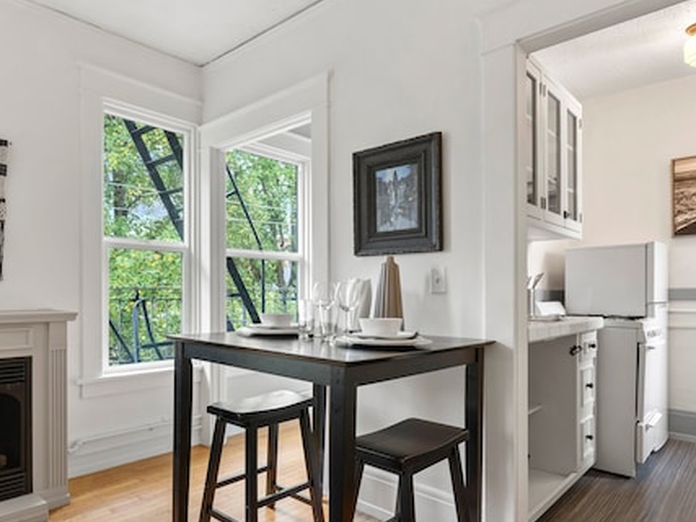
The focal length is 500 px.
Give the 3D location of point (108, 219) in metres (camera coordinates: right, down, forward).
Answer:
(-1.56, -0.27, 3.13)

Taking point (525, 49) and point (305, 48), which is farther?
point (305, 48)

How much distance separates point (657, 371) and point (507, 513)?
7.08 feet

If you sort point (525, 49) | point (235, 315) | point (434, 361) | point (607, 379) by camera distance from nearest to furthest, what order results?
point (434, 361)
point (525, 49)
point (607, 379)
point (235, 315)

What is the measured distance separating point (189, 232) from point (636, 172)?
11.5ft

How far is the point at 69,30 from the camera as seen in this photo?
2.96m

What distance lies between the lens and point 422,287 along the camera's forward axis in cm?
233

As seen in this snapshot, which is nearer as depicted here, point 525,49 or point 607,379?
point 525,49

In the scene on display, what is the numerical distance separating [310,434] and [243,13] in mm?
2397

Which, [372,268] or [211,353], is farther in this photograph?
[372,268]

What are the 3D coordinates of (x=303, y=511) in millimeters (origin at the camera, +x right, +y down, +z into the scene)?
(-228, 1273, 2435)

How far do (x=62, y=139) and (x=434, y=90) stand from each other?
217 centimetres

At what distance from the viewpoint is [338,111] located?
271 cm

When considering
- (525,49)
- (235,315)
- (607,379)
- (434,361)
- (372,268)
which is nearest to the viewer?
(434,361)

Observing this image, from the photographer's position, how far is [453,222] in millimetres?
2241

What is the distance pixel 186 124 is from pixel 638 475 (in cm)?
371

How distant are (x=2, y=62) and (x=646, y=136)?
14.7 feet

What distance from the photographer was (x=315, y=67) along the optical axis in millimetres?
2862

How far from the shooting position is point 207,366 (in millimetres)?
3492

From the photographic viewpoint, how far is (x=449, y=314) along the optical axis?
224cm

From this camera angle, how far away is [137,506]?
2.42 m

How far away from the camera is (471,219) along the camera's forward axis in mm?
2185

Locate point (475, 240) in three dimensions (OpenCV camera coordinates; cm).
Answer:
(53, -8, 217)
